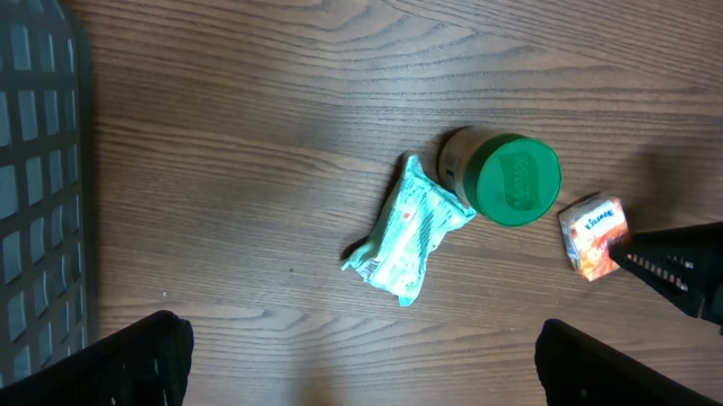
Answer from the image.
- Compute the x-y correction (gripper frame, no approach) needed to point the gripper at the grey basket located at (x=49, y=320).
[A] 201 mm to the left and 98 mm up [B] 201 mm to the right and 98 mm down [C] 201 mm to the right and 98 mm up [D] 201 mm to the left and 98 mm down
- D
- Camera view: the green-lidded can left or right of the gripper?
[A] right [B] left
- A
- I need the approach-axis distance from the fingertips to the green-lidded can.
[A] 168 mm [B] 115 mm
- A
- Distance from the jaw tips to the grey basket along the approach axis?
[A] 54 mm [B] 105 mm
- B
